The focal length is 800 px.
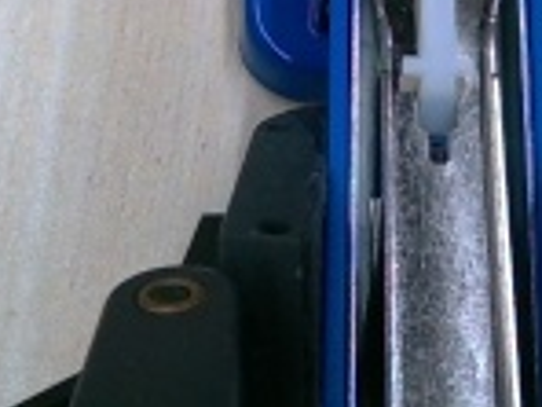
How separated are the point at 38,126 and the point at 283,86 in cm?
3.6

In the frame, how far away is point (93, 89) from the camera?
121 millimetres

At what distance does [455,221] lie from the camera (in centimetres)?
7.6

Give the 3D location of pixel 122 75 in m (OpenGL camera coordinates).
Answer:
(-0.022, 0.019, -0.121)

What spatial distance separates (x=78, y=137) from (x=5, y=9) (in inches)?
0.94

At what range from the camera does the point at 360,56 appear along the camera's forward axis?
82 millimetres

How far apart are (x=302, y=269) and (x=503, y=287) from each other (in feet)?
0.067

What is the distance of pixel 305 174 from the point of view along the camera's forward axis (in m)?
0.078

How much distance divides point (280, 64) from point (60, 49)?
0.114ft

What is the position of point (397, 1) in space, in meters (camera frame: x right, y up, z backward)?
(0.014, 0.021, -0.083)

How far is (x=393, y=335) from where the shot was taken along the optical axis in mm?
74

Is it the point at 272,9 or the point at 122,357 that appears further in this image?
the point at 272,9

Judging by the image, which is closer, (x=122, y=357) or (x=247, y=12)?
(x=122, y=357)

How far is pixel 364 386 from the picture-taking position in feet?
0.246

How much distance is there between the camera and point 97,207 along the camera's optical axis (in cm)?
11.7

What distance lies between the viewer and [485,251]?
0.076 metres

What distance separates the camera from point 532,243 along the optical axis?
0.076 metres

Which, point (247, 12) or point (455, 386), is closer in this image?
point (455, 386)

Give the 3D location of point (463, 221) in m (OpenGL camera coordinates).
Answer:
(0.019, -0.002, -0.076)
